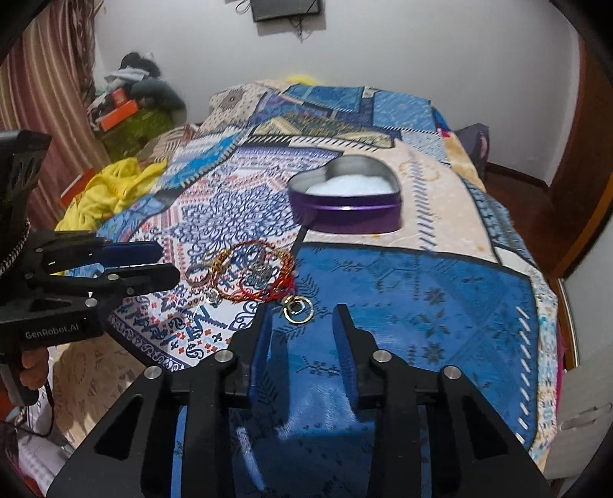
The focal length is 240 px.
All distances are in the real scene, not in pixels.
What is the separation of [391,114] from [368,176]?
53.4cm

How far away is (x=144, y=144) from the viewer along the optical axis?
1.084 meters

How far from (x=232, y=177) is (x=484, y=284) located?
31.0cm

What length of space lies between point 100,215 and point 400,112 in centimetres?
92.6

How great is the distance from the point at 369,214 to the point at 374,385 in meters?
0.134

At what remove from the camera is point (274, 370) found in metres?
0.118

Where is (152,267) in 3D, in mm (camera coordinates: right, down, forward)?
(-95, 9, 133)

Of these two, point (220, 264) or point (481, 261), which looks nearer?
point (481, 261)

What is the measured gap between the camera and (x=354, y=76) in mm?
1099

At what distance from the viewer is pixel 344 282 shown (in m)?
0.156

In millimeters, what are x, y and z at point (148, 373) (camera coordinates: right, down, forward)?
(-51, 41, 61)

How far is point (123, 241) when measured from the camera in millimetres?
204

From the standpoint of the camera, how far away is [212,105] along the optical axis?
644 millimetres

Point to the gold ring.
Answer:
(298, 308)

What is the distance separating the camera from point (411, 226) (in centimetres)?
18.1

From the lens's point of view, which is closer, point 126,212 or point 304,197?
point 304,197

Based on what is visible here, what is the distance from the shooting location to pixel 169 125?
1.453 meters

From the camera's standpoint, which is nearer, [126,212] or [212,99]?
[126,212]
